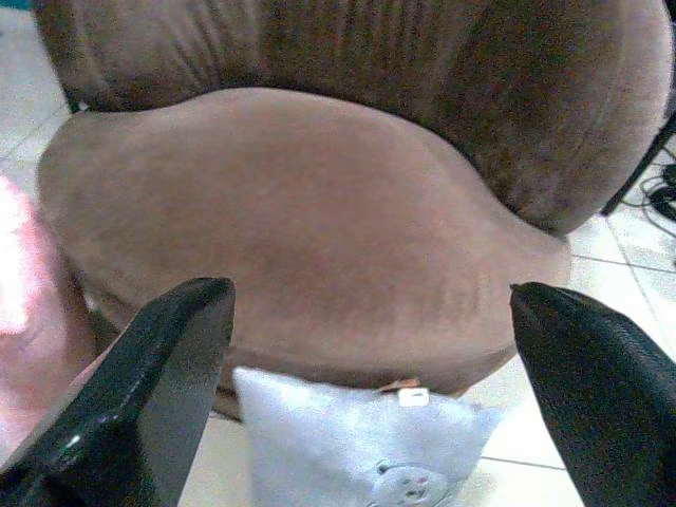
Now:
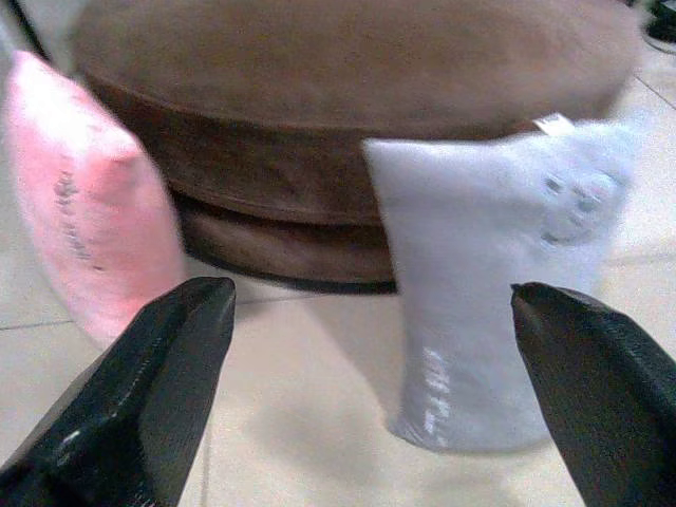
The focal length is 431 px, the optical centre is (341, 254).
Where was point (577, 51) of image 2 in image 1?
[469, 317]
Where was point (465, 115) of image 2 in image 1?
[334, 363]
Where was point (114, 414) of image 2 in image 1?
on the gripper
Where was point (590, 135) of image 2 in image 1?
[436, 423]
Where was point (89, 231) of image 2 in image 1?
out of view
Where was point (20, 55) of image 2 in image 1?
out of view
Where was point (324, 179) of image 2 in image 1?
hidden
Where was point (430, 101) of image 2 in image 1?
[303, 345]
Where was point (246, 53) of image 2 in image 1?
[159, 248]
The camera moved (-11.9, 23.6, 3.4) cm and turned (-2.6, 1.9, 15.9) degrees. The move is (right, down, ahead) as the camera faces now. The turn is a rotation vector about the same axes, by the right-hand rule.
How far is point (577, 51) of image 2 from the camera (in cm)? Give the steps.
In image 1: (469, 317)
Lens distortion: small
Without the rotation = (469, 317) rotated by (2.6, -1.9, -15.9) degrees = (463, 262)
Disparity in y = 262 − 51 = 211 px
Pixels from centre = 262 − 254 = 8 px
Depth = (focal length × move down − pixels from centre × move ahead) ÷ disparity = (431 × 23.6 − 8 × 3.4) ÷ 211 = (10171.6 − 27.2) ÷ 211 = 10144.4 ÷ 211 = 48.1 cm
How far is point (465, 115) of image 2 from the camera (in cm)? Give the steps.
In image 1: (334, 363)
Lens distortion: small
Without the rotation = (334, 363) rotated by (2.6, -1.9, -15.9) degrees = (347, 342)
Disparity in y = 342 − 115 = 227 px
Pixels from centre = 342 − 254 = 88 px
Depth = (focal length × move down − pixels from centre × move ahead) ÷ disparity = (431 × 23.6 − 88 × 3.4) ÷ 227 = (10171.6 − 299.2) ÷ 227 = 9872.4 ÷ 227 = 43.5 cm
